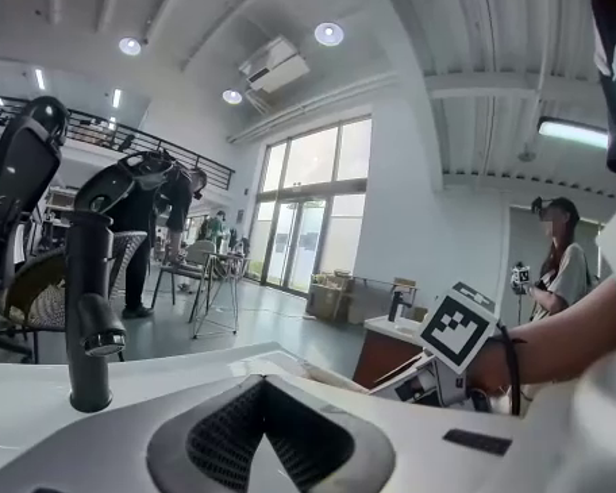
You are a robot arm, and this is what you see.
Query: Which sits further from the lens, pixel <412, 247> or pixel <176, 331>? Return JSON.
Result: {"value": "pixel <412, 247>"}
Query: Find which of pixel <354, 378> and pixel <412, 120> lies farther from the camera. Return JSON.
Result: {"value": "pixel <412, 120>"}
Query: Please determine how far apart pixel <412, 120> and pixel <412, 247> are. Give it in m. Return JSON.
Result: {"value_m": 2.40}
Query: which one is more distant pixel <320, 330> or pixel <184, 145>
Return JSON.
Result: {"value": "pixel <184, 145>"}
